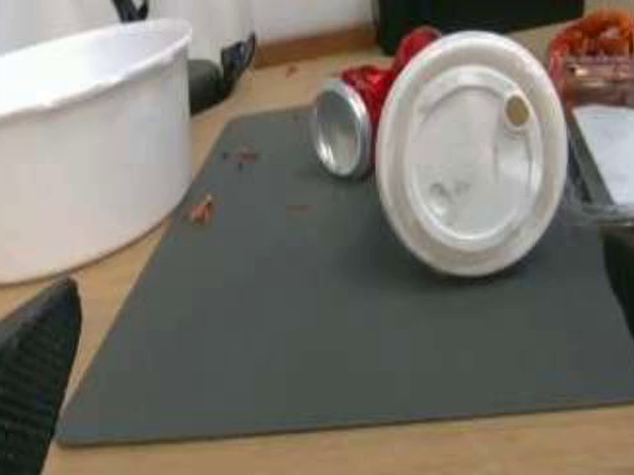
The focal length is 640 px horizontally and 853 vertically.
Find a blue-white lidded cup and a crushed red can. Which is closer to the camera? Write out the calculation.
Blue-white lidded cup: pixel (469, 152), depth ≈ 30.0 cm
Crushed red can: pixel (359, 118), depth ≈ 42.5 cm
Compare the depths: 30.0 < 42.5
Closer: blue-white lidded cup
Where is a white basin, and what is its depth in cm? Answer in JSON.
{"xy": [47, 146], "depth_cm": 38.1}
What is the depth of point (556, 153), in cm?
30.0
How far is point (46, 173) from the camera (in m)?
0.389
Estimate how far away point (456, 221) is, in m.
0.305
